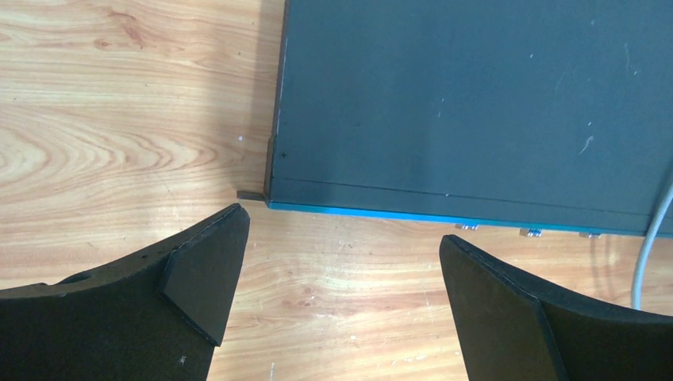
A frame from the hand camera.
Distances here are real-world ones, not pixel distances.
From point column 529, row 267 to point column 336, row 142 it is 24.0 centimeters.
From the viewpoint of this photo, point column 529, row 267 is 33.2 centimeters away.
Relative to the camera, point column 173, row 119 sits at a depth of 23.2 centimeters.
The estimated depth of point column 653, row 36 from the camera is 29.2 centimeters.
Measured from the camera, point column 250, row 174 is 25.0 centimeters away.
